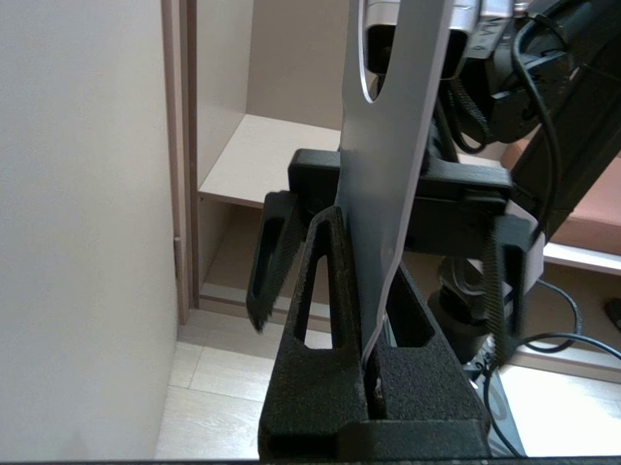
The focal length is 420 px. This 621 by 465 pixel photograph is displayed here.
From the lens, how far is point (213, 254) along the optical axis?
1229 millimetres

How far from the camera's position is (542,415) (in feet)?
4.097

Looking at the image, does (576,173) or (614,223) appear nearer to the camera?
(576,173)

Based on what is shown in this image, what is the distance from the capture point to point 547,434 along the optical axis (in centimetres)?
120.4

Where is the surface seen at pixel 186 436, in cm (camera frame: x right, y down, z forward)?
(-28.1, 45.9, 94.7)

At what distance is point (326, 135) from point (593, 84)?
3.294 feet

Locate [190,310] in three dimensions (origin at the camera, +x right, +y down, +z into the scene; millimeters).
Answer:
(-342, 220, 1192)

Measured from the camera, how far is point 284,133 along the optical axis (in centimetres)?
131.8

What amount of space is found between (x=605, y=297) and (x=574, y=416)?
1.732 ft

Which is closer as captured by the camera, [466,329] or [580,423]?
[466,329]

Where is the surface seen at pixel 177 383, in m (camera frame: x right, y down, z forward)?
(-0.330, 0.371, 1.038)

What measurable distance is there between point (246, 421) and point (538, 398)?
885mm

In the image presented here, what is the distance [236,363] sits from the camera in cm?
111.1

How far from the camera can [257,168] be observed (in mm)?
1135

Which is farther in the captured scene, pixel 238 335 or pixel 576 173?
pixel 238 335

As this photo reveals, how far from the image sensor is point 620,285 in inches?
64.54

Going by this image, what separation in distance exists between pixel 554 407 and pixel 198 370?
105.8 cm

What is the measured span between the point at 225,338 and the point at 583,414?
1099 millimetres

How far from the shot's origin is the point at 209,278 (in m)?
1.214

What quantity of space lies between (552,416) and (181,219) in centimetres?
119.8

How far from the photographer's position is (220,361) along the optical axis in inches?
43.48
